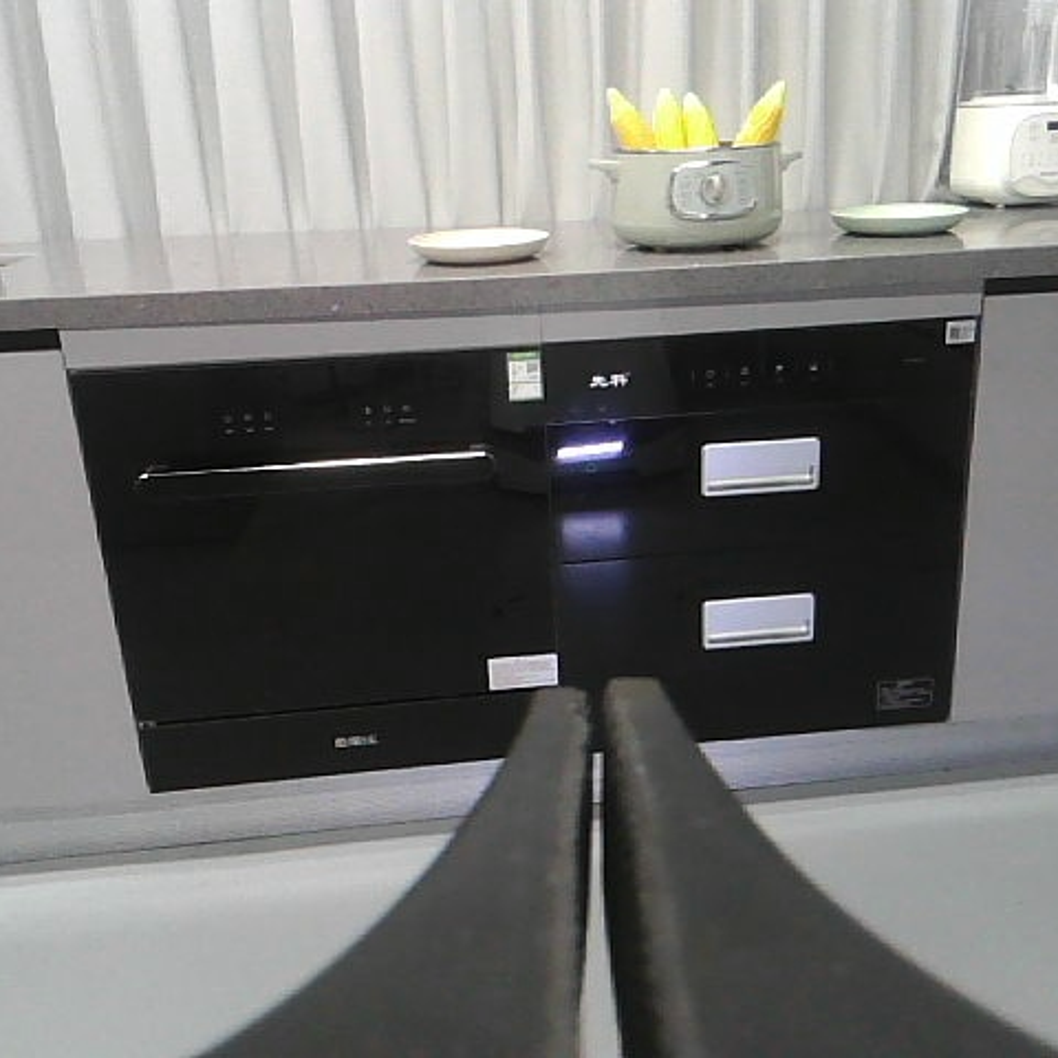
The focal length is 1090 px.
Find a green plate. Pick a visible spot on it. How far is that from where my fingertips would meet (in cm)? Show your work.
Where the fingertips would meet: pixel (594, 756), depth ≈ 12.0 cm
Green plate: pixel (898, 217), depth ≈ 158.6 cm
Ahead = object depth - fingertip depth = 158.6 - 12.0 = 146.6 cm
Right of the fingertips ≈ 44.2 cm
Down from the fingertips ≈ -41.5 cm
Distance = sqrt(ahead^2 + right^2 + down^2) = sqrt(146.6^2 + 44.2^2 + (-41.5)^2) = 158.6 cm
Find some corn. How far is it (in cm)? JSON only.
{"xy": [682, 115], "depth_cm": 164.2}
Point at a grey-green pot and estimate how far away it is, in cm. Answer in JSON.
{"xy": [686, 203], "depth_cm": 145.1}
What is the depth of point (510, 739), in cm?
160.4
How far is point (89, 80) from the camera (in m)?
1.848
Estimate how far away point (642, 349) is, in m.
1.426
